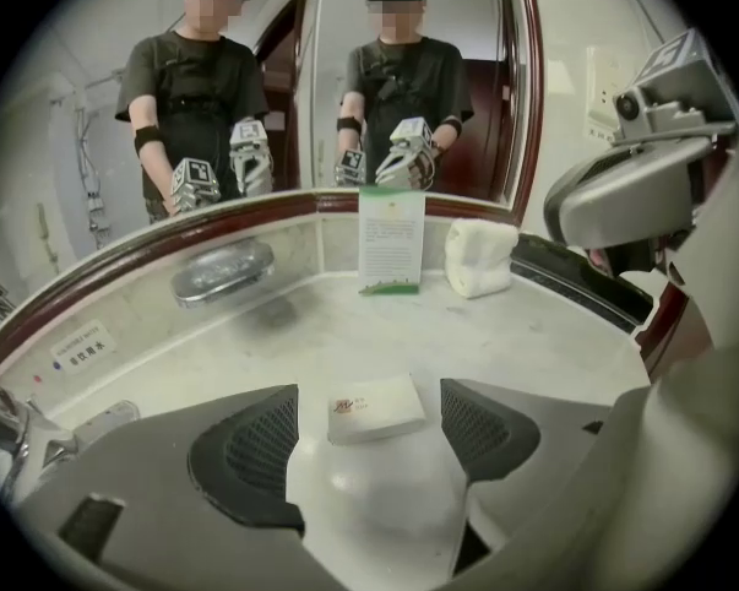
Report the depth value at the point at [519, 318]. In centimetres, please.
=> It's 23.7 cm away.
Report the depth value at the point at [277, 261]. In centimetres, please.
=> It's 24.3 cm away.
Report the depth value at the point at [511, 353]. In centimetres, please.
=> It's 18.7 cm away.
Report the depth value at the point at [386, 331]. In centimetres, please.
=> It's 21.9 cm away.
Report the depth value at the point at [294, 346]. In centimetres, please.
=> It's 19.3 cm away.
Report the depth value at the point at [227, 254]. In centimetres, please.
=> It's 17.1 cm away.
